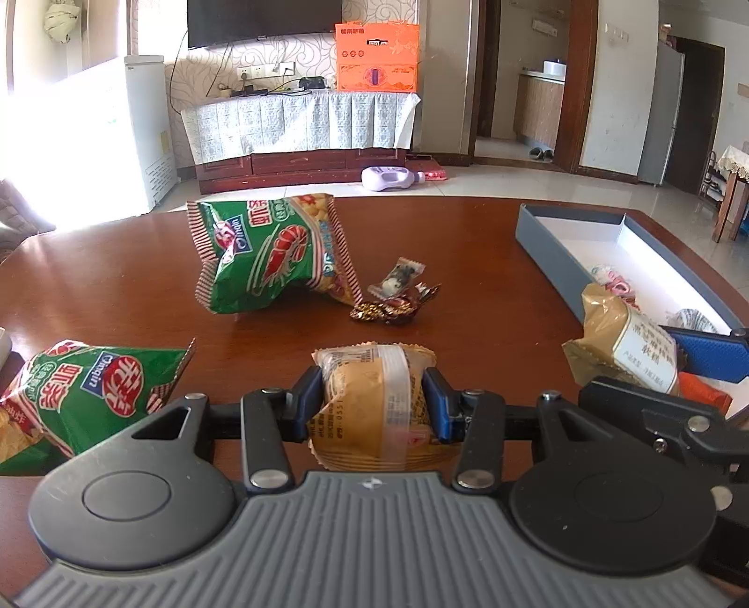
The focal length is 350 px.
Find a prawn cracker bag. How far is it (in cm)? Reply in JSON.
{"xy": [256, 248], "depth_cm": 24.5}
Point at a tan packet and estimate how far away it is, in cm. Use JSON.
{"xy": [622, 345], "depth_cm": 9.9}
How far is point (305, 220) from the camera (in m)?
0.265
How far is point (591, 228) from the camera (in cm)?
38.4
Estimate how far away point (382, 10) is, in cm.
163.4
